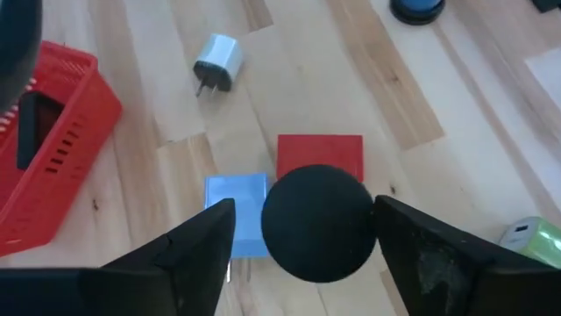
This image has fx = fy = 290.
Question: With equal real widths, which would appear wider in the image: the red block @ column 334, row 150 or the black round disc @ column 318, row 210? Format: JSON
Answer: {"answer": "the black round disc"}

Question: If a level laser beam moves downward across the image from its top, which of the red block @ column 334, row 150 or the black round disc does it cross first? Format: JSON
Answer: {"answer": "the red block"}

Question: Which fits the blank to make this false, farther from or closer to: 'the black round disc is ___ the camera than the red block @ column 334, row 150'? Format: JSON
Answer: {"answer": "farther from"}

